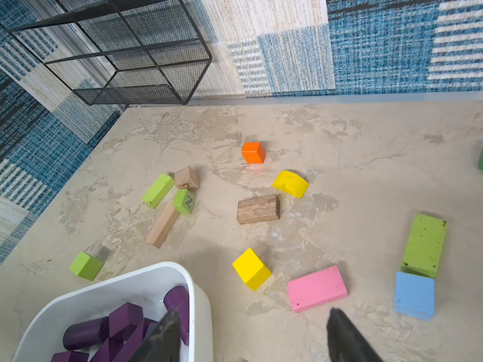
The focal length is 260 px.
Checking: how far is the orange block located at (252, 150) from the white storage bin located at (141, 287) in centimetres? 24.2 cm
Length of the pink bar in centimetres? 6.1 cm
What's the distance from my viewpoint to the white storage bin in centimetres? 33.9 cm
